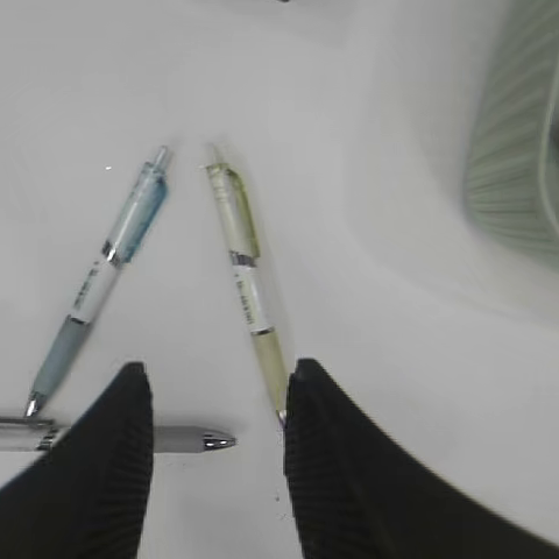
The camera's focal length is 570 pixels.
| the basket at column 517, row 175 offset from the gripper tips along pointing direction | 9.8 cm |
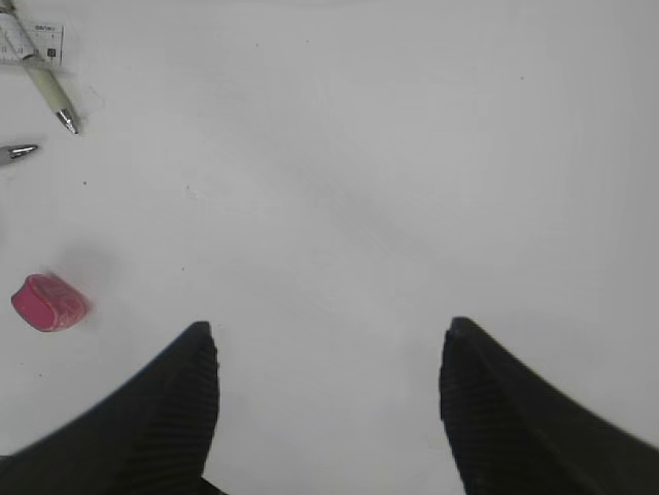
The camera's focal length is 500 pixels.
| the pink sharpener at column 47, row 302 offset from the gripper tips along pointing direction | 16.8 cm |
